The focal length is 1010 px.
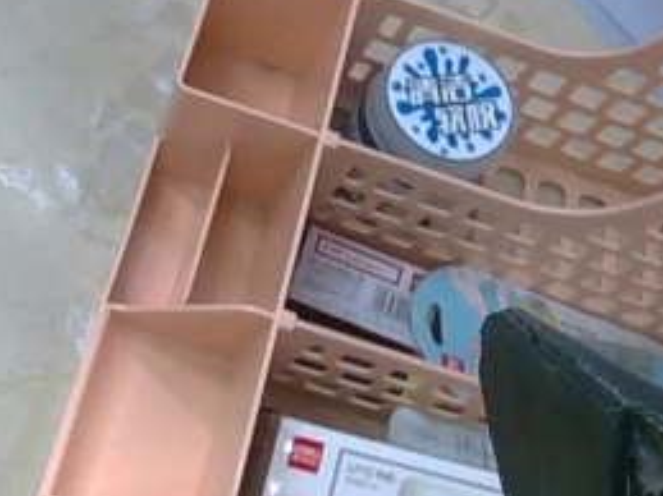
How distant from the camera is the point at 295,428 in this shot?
39.9 centimetres

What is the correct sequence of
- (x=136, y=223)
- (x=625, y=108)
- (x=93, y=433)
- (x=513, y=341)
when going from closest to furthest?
(x=513, y=341) < (x=93, y=433) < (x=136, y=223) < (x=625, y=108)

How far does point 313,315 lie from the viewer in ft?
1.510

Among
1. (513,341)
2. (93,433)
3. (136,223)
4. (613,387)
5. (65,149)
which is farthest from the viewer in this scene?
(65,149)

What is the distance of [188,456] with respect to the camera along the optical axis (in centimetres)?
40.6

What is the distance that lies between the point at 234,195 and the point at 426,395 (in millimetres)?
123

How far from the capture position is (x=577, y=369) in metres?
0.120

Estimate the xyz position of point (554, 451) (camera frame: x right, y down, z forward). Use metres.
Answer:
(0.026, 0.024, 0.123)

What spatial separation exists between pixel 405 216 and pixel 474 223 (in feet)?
0.099

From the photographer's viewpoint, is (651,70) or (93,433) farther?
(651,70)

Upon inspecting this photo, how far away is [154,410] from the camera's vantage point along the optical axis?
0.408 m

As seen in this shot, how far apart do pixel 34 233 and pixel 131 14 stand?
0.429ft

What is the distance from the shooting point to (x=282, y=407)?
0.445 m

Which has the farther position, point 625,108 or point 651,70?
point 625,108

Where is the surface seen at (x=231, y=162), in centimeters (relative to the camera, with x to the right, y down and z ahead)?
(-4.4, -3.7, 43.3)

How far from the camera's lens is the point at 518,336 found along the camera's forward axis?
0.138m

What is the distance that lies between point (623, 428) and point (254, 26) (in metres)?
0.403

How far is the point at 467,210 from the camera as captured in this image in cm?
43.9

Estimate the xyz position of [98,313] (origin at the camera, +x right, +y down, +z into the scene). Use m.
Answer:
(-0.094, 0.026, 0.399)

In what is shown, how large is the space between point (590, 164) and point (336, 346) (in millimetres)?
215

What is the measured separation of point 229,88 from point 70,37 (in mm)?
83

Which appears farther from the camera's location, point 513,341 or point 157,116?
point 157,116

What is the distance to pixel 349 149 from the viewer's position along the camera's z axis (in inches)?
16.13
